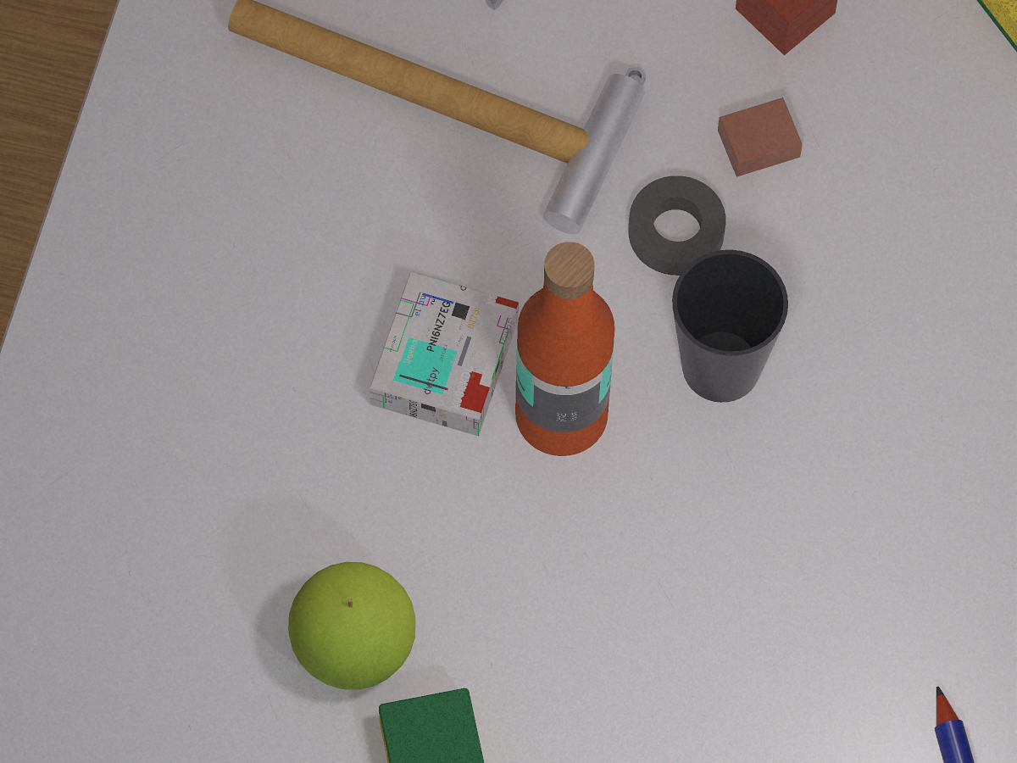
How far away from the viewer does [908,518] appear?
9.006 feet

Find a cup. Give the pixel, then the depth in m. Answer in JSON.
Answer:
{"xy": [727, 321], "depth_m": 2.778}

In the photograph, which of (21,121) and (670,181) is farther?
(21,121)

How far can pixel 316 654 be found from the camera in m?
2.644

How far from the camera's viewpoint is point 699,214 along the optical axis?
2813 millimetres

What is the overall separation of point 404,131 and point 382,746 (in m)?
0.428

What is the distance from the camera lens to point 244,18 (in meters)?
2.854

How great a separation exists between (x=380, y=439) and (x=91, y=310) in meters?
0.210

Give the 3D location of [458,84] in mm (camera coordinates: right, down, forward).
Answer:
(-33, -196, 2837)

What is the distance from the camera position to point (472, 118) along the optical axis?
9.292 feet

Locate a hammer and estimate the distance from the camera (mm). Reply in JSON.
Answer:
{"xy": [466, 103], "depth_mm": 2831}

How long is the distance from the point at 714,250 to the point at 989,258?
0.182 m

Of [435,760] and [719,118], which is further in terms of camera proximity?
[719,118]

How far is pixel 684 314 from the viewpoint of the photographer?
2.734m

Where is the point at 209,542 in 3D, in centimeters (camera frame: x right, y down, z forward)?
(-19.0, 10.2, 273.4)

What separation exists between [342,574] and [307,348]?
195 mm

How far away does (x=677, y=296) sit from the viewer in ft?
8.837

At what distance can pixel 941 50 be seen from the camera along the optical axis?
2876mm
